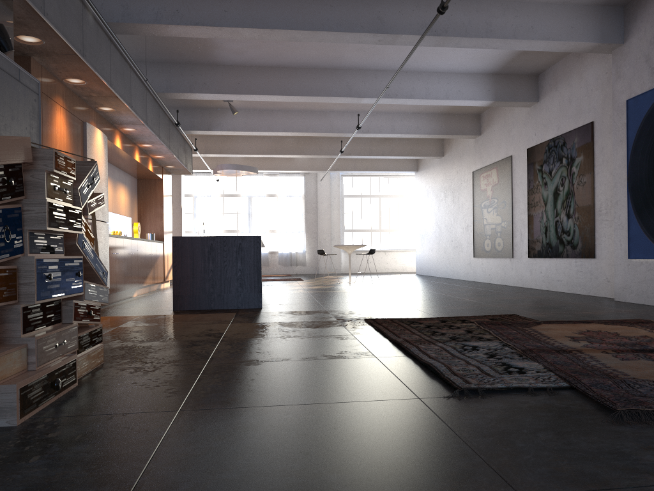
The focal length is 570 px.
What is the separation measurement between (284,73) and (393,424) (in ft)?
28.2

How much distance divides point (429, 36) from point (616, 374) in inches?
216

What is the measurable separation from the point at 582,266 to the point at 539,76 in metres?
3.73

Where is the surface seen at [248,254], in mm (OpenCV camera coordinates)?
(-1350, -41, 7461)

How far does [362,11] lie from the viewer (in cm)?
710

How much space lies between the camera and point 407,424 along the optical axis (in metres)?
2.28

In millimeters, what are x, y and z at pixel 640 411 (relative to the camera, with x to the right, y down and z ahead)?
(1183, 626, 2308)

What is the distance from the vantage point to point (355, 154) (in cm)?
1588

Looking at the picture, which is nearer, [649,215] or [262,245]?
[649,215]

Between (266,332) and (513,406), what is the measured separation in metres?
2.99

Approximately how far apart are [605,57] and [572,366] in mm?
6766

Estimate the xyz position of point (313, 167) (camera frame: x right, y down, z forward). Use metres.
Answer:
(-1.24, -2.95, 18.55)

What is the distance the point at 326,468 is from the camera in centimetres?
181

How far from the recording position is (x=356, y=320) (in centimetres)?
591

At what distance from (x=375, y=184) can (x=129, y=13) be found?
15.7 meters

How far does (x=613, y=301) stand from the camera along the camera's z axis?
7.76m

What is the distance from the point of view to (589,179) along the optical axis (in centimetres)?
885

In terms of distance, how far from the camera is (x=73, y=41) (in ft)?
18.0

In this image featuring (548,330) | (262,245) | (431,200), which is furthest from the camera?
(431,200)

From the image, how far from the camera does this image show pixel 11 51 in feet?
13.5

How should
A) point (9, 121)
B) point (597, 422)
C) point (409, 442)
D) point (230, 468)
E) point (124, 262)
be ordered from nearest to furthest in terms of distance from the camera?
point (230, 468)
point (409, 442)
point (597, 422)
point (9, 121)
point (124, 262)

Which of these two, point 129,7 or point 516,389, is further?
point 129,7

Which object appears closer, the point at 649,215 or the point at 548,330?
the point at 548,330
